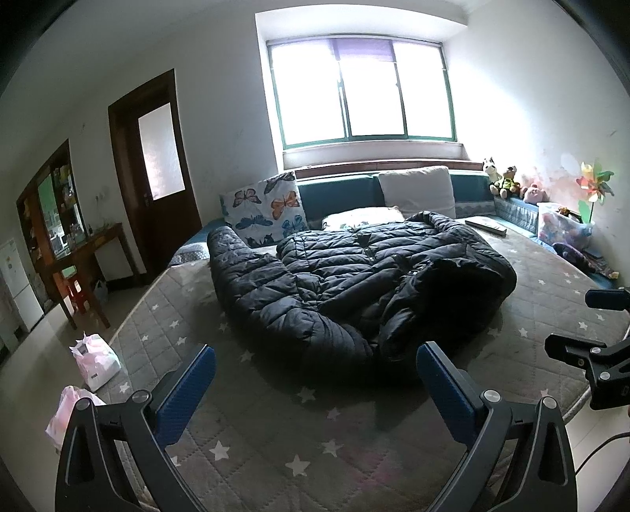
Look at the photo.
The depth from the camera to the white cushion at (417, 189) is 1.7 meters.
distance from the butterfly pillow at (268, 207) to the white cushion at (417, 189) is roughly 1.2 meters
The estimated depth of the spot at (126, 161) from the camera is 1.7 meters.
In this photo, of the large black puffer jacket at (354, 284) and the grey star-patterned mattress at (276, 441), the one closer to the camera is the grey star-patterned mattress.
